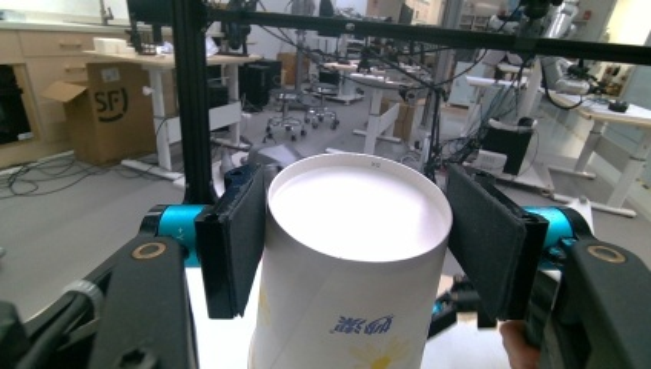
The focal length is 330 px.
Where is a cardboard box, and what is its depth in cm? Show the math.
Pixel: (109, 117)
Edge pixels: (88, 63), (118, 162)
Size in the image = sqrt((118 - 88)^2 + (162 - 63)^2) = 103 px
True size ≈ 62.9 cm
Distance from the camera = focal length * true size / size in the image = 330 * 62.9 / 103 = 201.5 cm
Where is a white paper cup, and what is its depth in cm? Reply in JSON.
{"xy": [346, 283], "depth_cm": 7.1}
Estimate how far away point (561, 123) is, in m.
3.979
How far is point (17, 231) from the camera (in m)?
1.499
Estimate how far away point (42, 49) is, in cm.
206.1
